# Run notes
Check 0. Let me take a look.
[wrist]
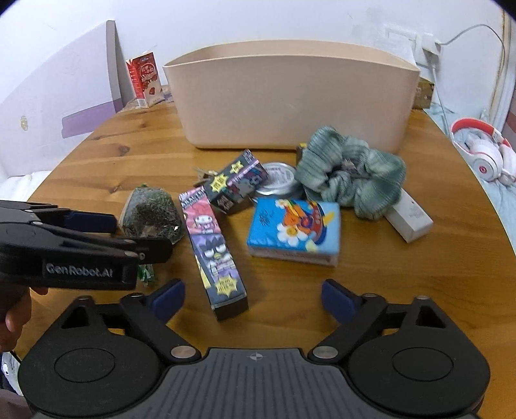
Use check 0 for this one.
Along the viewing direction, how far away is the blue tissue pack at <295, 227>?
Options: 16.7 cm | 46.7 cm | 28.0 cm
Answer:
16.7 cm
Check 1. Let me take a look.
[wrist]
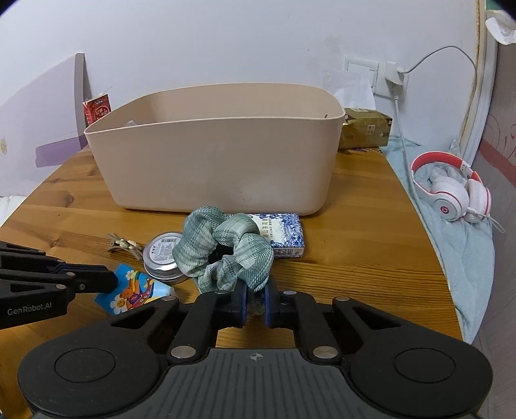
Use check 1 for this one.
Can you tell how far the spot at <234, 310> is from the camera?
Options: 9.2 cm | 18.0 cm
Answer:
9.2 cm
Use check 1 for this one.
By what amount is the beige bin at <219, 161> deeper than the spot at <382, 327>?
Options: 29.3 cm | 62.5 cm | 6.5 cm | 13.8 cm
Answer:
13.8 cm
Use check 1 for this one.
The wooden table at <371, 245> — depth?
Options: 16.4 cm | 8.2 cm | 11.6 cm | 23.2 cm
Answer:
23.2 cm
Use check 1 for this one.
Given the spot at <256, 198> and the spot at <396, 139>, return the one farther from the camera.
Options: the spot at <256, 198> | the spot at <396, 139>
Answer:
the spot at <396, 139>
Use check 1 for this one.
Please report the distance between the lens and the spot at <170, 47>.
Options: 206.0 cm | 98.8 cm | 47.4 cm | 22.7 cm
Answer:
47.4 cm
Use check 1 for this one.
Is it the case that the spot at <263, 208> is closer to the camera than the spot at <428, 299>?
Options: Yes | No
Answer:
No
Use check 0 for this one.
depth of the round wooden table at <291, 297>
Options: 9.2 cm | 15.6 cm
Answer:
15.6 cm
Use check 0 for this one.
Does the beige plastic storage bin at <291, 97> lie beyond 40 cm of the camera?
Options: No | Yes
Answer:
No
